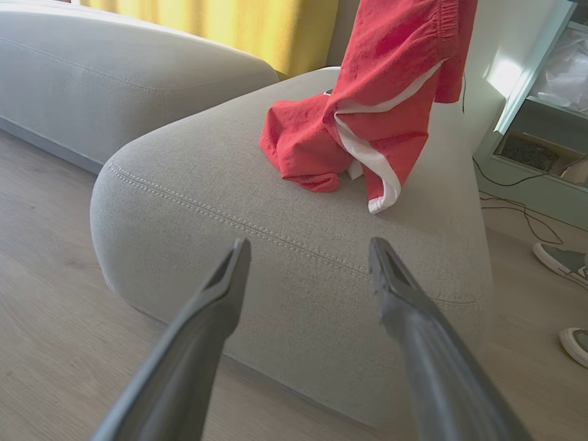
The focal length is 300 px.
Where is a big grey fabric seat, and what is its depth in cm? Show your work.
Pixel: (192, 192)
Edge pixels: (153, 131), (488, 306)
Apparent span = sqrt((488 - 153)**2 + (306 - 131)**2) = 378 px
Physical span ~ 49.3 cm
Distance = focal length * physical span / apparent span = 300 * 49.3 / 378 = 39.1 cm
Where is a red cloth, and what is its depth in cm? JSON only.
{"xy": [364, 123], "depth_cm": 32.2}
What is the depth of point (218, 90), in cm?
75.7
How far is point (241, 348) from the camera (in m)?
0.412
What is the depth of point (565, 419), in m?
0.569
